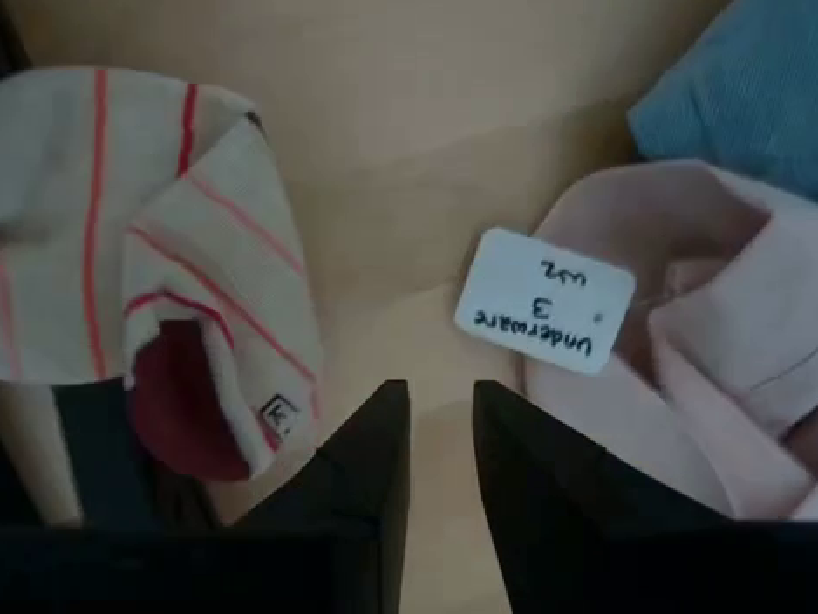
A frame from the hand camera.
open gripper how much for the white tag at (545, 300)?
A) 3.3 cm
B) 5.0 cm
B

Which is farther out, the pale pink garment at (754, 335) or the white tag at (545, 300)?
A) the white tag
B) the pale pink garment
A

